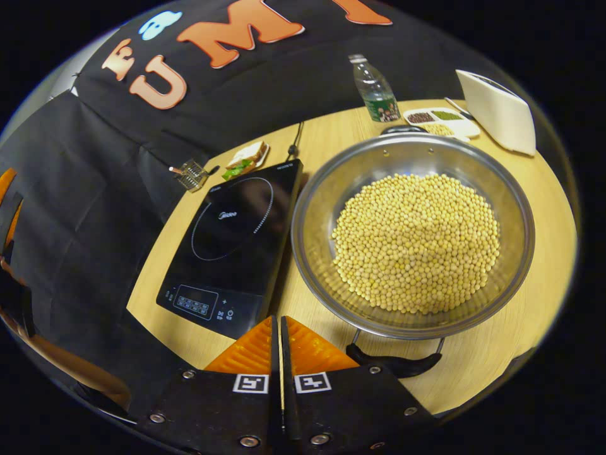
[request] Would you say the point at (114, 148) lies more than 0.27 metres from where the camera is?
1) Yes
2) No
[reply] 1
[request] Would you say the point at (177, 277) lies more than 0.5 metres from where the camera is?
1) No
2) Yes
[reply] 1
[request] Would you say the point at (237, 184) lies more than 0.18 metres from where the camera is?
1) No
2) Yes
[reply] 2
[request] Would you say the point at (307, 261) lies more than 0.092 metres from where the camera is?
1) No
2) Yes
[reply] 2
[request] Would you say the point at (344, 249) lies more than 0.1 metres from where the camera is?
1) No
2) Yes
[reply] 2
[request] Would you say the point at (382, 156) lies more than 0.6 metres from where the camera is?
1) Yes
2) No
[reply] 2
